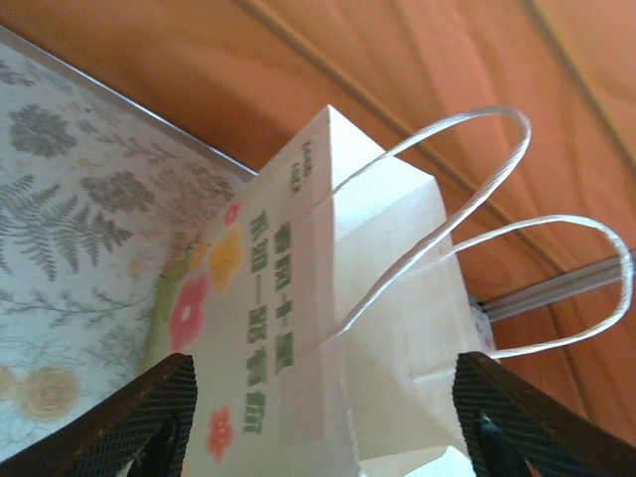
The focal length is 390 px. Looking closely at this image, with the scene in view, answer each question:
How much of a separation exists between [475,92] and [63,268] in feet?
1.671

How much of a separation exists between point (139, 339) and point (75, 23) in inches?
13.91

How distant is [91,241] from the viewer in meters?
0.368

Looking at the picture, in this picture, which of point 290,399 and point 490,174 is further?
point 490,174

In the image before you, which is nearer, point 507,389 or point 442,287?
point 507,389

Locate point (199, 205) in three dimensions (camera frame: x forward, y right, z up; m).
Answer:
(0.477, -0.146, 0.040)

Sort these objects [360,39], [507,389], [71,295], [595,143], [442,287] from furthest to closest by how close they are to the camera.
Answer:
1. [595,143]
2. [360,39]
3. [71,295]
4. [442,287]
5. [507,389]

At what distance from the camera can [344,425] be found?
5.63 inches

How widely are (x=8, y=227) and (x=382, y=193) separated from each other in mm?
314

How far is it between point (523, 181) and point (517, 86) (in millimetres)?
189

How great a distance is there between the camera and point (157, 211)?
0.432 m

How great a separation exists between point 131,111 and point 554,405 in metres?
0.519

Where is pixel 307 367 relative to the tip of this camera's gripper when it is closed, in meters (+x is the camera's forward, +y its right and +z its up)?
(0.077, -0.007, -0.025)

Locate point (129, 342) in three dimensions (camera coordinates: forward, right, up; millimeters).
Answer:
(352, -172, -96)

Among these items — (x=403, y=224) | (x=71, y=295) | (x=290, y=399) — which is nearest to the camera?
(x=290, y=399)

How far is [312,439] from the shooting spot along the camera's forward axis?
0.513ft

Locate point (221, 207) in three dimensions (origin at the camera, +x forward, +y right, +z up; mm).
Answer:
(499, -125, 39)

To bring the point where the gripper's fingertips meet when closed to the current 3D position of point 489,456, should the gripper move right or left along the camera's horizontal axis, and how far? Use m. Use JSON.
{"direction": "right", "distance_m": 0.034}

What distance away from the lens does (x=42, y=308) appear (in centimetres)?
31.6

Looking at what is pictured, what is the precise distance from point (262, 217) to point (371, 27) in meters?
0.298

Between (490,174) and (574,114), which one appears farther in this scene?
(490,174)

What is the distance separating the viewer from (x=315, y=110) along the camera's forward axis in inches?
20.55

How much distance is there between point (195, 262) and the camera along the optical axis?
12.87 inches

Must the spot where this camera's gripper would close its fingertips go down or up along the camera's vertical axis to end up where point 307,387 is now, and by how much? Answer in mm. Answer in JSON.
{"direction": "down", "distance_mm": 32}

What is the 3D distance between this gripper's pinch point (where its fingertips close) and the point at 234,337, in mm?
155

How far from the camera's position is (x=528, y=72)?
1.567 feet

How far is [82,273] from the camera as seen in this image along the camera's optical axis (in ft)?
1.147
